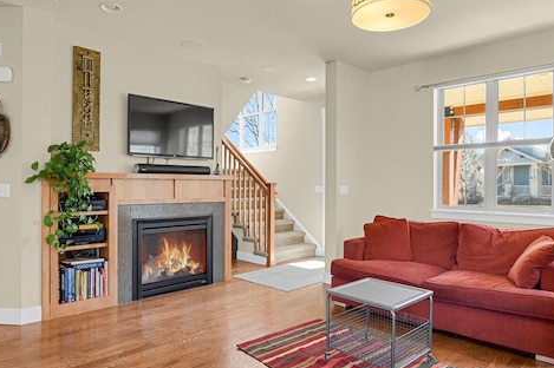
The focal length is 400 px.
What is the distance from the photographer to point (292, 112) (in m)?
7.38

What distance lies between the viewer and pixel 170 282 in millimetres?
4497

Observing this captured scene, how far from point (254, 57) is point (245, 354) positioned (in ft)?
11.1

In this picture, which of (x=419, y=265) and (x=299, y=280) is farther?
(x=299, y=280)

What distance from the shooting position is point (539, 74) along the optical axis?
4.29m

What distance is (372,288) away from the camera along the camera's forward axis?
9.60 feet

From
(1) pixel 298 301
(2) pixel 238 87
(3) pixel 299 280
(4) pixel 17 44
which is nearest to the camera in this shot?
(4) pixel 17 44

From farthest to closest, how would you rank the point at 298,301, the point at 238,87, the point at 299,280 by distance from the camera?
the point at 238,87
the point at 299,280
the point at 298,301

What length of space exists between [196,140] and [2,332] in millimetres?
2706

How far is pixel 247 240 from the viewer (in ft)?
21.1

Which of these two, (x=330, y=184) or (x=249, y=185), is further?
(x=249, y=185)

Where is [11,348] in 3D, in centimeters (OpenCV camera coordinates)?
(-198, 123, 291)

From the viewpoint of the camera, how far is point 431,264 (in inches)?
155

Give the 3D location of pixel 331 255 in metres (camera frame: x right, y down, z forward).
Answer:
(0.69, 0.91, 5.08)

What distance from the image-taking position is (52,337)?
3.12 meters

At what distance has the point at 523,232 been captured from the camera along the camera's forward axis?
3.59 metres

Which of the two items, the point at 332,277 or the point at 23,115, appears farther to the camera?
the point at 332,277

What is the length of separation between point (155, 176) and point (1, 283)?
168 cm

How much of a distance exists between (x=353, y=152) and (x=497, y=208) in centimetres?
180

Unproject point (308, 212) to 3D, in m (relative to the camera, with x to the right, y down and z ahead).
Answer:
(0.56, 0.51, 7.07)

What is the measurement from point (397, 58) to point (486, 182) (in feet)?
5.97

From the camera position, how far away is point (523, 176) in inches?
173

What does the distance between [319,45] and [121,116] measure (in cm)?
231
